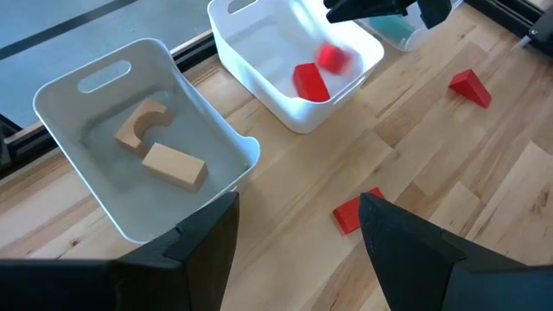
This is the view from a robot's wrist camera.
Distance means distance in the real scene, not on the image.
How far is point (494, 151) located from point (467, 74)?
around 12.3 cm
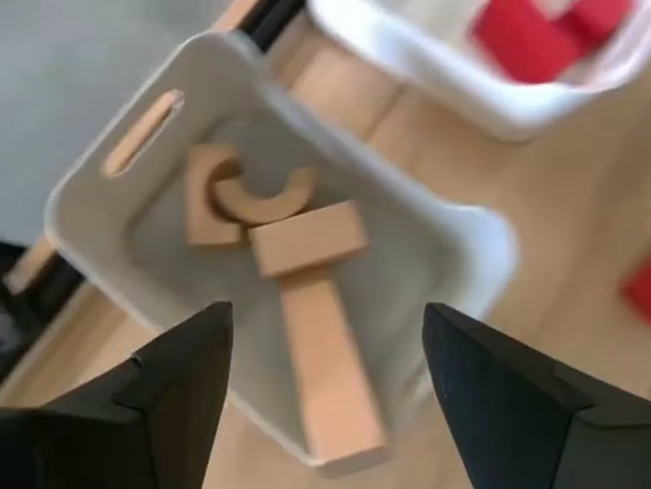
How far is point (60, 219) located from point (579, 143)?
around 31.7 cm
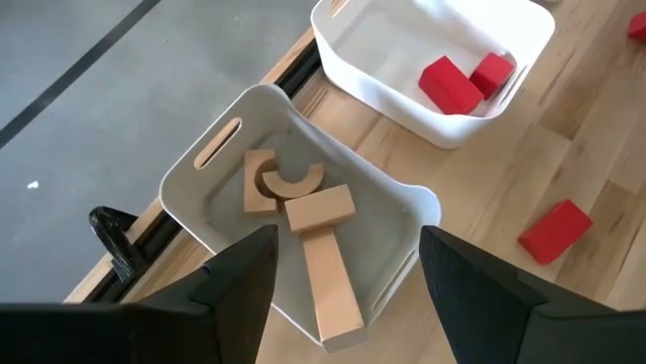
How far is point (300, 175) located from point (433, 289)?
around 25.6 cm
